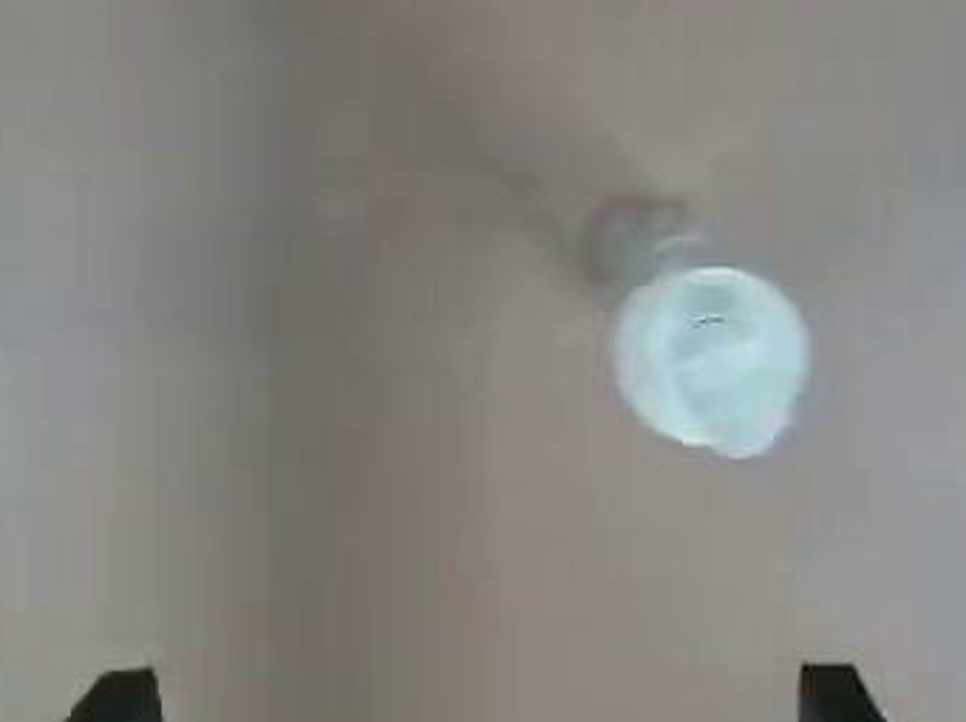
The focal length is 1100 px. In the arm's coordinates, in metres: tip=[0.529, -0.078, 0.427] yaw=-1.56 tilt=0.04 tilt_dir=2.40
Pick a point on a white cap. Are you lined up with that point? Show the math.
White cap: pixel (706, 344)
Going straight down, the gripper lands at: (558, 280)
Gap right in the image ≈ 0.051 m
Gap up in the image ≈ 0.011 m, after correcting for the viewing angle (in raw pixels, the point is below the landing spot)
Image right, in the arm's axes = (cos(yaw), sin(yaw)) = (cos(-1.56), sin(-1.56)) = (0.011, -1.000)
Image up, in the arm's axes = (-sin(yaw), cos(yaw)) = (1.000, 0.011)
Move = gap right × image right + gap up × image up = 0.051 × (0.011, -1.000) + 0.011 × (1.000, 0.011) = (0.012, -0.051) m
New position = tip + move = (0.529, -0.078) + (0.012, -0.051) = (0.541, -0.129) m
Length of the move = √(0.012² + (-0.051)²) = 0.052 m
Lined up (within 0.02 m)? 0.052 ≥ 0.02, so no
